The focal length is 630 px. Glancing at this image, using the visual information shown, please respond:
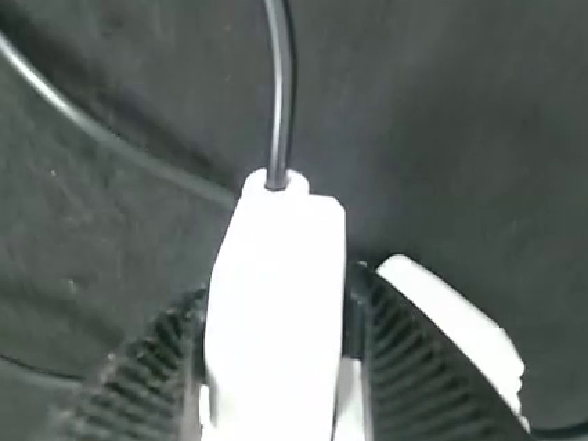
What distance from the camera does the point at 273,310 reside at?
0.113 meters

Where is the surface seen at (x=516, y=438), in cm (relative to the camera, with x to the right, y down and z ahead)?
(3.1, 3.0, 8.7)

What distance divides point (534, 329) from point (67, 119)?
148 millimetres

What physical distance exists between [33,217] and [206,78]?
62 mm

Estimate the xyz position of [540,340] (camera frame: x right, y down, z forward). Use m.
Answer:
(0.077, 0.037, 0.194)

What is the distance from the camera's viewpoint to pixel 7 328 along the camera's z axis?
188 mm

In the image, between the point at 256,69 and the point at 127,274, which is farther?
the point at 127,274

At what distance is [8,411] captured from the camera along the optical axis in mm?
200

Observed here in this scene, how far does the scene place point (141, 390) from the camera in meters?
0.098

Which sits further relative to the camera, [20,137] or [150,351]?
[20,137]

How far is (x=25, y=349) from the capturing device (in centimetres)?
19.1

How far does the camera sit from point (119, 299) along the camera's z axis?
18.5 cm

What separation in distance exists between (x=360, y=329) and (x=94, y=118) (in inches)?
3.62

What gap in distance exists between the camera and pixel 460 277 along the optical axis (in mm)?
185

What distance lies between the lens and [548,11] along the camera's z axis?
6.03 inches

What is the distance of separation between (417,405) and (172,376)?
38 mm

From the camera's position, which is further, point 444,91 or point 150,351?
point 444,91

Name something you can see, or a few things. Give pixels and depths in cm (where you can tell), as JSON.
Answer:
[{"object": "white socket block", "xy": [274, 342], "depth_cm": 11.1}, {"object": "cord", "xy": [278, 38]}]
